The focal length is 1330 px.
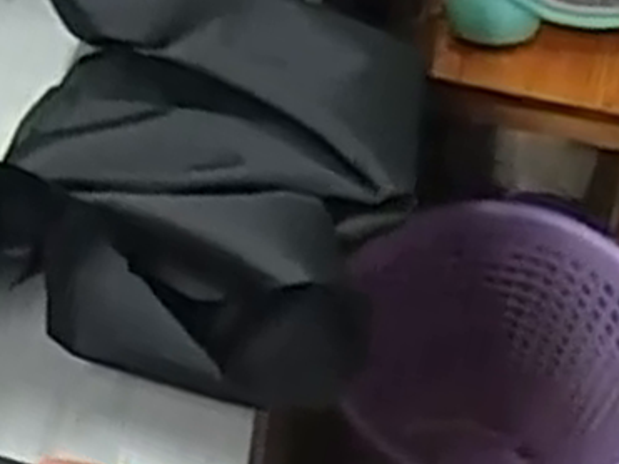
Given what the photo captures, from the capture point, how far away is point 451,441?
124.9cm

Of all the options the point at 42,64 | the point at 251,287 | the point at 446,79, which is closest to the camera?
the point at 251,287

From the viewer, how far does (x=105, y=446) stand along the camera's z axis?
445mm

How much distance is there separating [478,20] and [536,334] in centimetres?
29.4

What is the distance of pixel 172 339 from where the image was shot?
1.386 feet

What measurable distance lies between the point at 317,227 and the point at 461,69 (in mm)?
562

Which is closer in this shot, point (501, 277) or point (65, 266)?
point (65, 266)

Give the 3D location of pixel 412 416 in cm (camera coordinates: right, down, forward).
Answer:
(9.4, 16.9, 123.3)

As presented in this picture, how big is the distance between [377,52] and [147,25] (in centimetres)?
8.7

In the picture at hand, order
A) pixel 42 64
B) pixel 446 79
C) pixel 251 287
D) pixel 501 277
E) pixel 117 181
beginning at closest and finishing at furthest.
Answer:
pixel 251 287 → pixel 117 181 → pixel 42 64 → pixel 446 79 → pixel 501 277

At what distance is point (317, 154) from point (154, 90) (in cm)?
7.8

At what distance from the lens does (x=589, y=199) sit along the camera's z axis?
1430 mm

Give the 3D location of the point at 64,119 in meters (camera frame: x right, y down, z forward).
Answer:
(-0.094, -0.043, 0.504)

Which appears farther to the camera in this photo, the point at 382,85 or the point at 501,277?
the point at 501,277

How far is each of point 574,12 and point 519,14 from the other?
39 mm

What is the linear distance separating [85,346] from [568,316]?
2.444 feet

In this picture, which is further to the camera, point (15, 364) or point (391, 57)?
point (391, 57)

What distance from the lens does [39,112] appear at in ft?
1.671

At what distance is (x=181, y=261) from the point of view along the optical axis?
0.435m

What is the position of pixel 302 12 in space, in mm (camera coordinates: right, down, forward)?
(-3, -83, 509)

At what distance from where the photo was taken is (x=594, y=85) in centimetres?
98.8

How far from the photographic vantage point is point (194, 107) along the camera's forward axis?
50.0cm

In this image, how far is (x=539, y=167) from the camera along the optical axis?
4.700 feet
